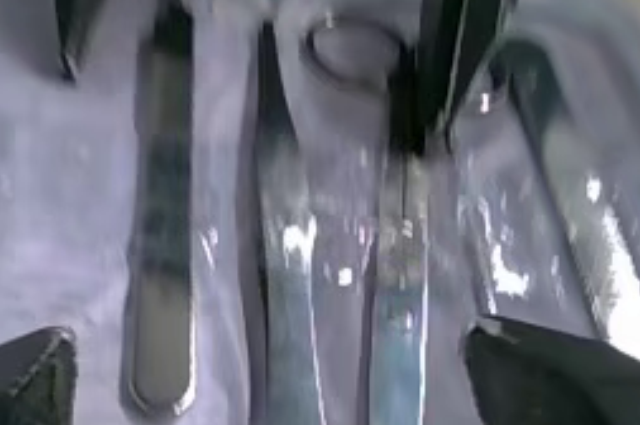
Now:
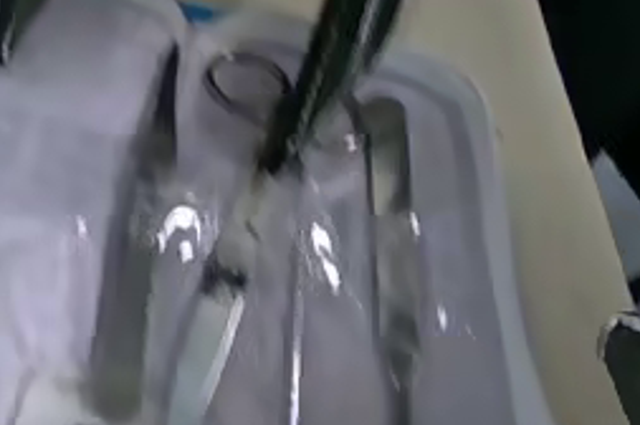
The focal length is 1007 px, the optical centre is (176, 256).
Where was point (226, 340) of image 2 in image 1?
[419, 377]
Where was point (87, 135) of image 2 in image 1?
[185, 147]
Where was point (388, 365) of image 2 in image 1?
hidden
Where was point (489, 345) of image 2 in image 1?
out of view
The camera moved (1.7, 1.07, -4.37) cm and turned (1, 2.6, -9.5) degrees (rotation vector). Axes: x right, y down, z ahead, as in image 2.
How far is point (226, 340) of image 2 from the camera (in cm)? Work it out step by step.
Match in image 1: (419, 377)
Lens distortion: small
Without the rotation = (419, 377) rotated by (-1, -2.6, 9.5) degrees = (347, 428)
Disparity in x = 347 - 226 = 121 px
Pixels from centre = 347 - 176 = 171 px
Depth = (focal length * move right - pixels from centre * move ahead) / disparity = (1007 * 1.7 - 171 * (-4.37)) / 121 = (1711.9 - (-747.27)) / 121 = 2459.17 / 121 = 20.3 cm
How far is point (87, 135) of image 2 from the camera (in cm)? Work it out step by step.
Match in image 1: (185, 147)
Lens distortion: small
Without the rotation = (185, 147) rotated by (-1, -2.6, 9.5) degrees = (156, 164)
Disparity in x = 156 - 87 = 69 px
Pixels from centre = 156 - 176 = -20 px
Depth = (focal length * move right - pixels from centre * move ahead) / disparity = (1007 * 1.7 - (-20) * (-4.37)) / 69 = (1711.9 - 87.4) / 69 = 1624.5 / 69 = 23.5 cm
